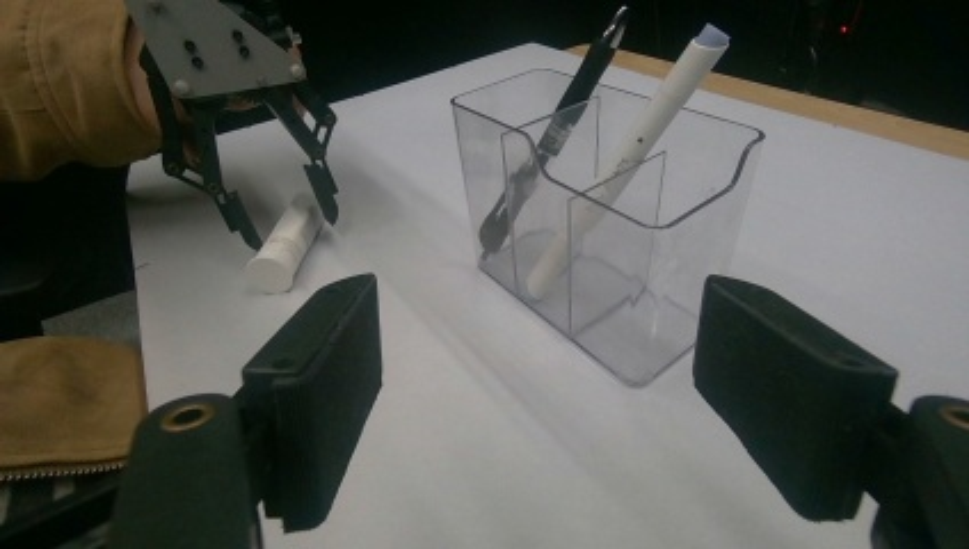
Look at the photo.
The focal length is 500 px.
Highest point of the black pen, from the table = 12 cm.
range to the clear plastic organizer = 19 cm.
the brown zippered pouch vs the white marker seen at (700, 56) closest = The white marker.
